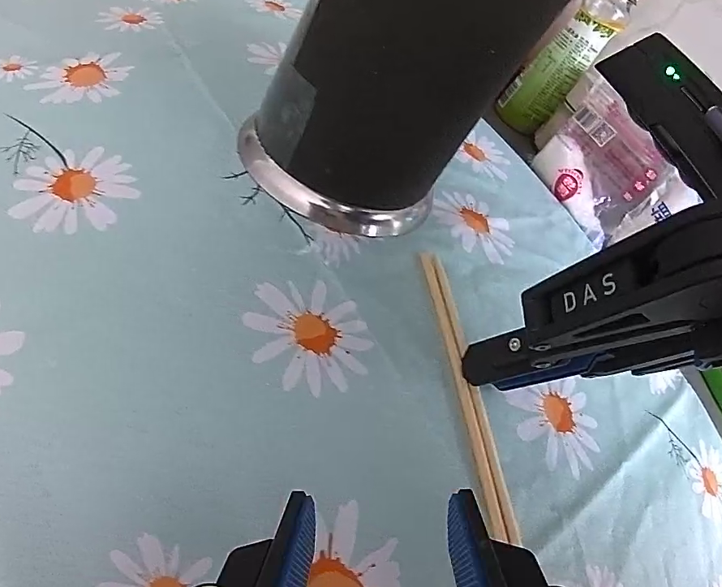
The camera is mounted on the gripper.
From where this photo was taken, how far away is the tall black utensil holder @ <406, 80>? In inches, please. around 8.0 inches
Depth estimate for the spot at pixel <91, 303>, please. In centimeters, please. around 17.2 centimeters
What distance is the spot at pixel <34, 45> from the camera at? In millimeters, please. around 258 millimeters
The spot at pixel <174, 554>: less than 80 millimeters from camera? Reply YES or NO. NO
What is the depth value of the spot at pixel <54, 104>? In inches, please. around 9.1 inches
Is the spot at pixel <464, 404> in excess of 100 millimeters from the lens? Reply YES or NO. YES
